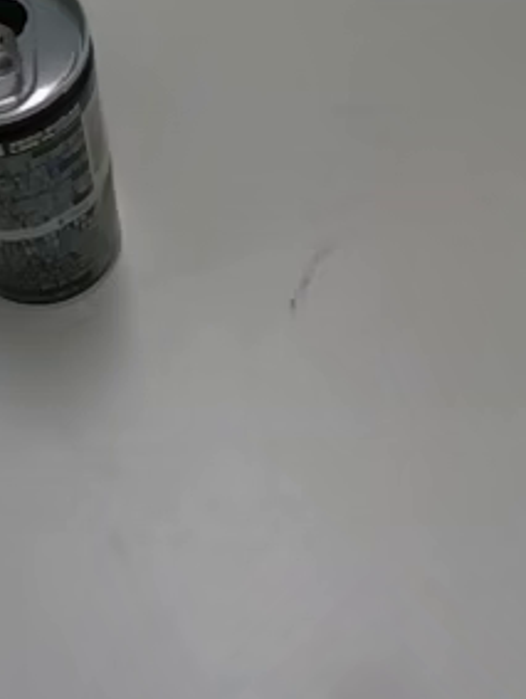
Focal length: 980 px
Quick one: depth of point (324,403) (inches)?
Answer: 11.9
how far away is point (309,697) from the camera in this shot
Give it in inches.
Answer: 10.5
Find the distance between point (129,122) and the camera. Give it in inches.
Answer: 13.2
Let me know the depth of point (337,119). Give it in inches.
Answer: 13.6
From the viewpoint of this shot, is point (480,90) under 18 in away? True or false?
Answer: True.
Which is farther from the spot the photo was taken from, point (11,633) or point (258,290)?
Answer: point (258,290)
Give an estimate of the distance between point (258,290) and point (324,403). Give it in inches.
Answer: 1.7
